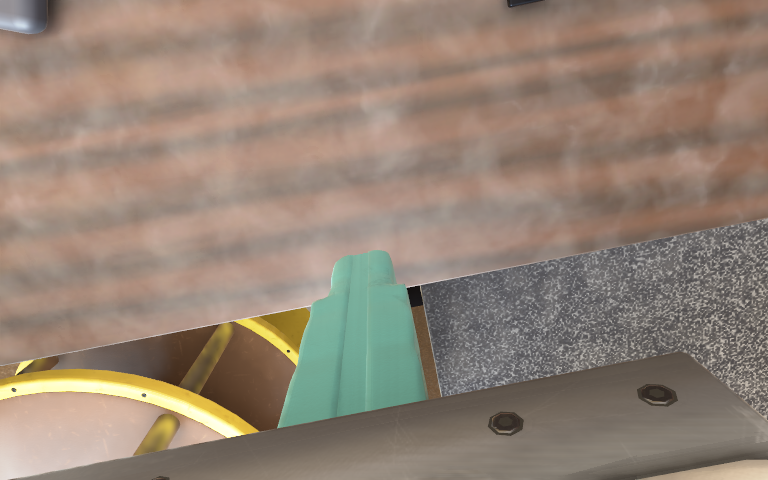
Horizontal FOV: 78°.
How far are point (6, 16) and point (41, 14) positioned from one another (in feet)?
0.068

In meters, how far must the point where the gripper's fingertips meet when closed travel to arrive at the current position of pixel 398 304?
0.054

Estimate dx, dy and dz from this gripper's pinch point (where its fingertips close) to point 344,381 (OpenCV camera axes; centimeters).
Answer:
(-0.2, 1.4, -8.3)

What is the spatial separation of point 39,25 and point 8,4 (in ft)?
0.066

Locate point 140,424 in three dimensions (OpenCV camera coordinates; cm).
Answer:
(-28.6, 21.7, 55.8)

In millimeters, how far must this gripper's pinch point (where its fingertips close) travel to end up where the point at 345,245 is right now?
230

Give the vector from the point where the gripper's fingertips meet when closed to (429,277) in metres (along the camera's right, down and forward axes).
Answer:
(0.047, 0.017, 0.239)

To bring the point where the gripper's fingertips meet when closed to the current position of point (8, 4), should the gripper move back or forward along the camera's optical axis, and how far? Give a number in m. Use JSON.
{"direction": "forward", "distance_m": 0.139}

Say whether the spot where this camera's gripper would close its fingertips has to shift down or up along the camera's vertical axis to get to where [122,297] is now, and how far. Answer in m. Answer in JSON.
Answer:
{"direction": "down", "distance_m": 0.035}

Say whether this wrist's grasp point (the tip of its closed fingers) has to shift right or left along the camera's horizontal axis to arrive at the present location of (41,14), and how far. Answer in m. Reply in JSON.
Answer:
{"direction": "left", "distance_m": 0.239}

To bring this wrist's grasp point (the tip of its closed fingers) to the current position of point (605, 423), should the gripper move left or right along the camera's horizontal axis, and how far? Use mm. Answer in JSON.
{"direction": "right", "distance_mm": 35}

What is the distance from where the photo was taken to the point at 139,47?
36.2 centimetres

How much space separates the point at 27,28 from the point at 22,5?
0.015 metres

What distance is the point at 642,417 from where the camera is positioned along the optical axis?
6.1 centimetres

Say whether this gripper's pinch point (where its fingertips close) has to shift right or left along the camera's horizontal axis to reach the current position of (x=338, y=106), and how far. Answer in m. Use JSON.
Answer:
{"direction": "left", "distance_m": 0.030}

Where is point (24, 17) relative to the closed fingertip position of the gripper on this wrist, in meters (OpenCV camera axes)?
(-0.244, -0.171, 0.145)

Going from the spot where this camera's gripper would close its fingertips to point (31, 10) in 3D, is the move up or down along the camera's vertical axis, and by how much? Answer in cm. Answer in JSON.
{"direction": "up", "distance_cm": 17.6}

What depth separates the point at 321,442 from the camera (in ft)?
0.227

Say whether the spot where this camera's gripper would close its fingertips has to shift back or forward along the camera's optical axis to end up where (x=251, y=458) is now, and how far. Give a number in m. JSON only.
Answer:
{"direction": "back", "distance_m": 0.116}

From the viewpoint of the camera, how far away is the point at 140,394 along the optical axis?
0.547 m
